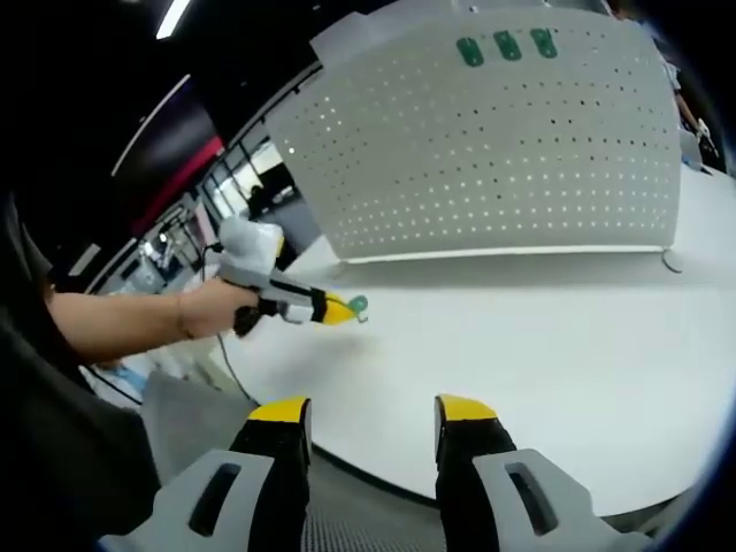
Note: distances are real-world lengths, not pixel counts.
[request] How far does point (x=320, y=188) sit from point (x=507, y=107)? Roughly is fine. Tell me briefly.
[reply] About 36 cm, straight-line.
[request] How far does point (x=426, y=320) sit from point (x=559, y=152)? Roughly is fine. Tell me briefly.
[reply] About 31 cm, straight-line.
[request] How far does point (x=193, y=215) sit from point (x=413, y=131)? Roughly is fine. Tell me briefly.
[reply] About 89 cm, straight-line.
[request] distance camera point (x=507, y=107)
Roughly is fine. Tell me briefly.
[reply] 21 cm or so.
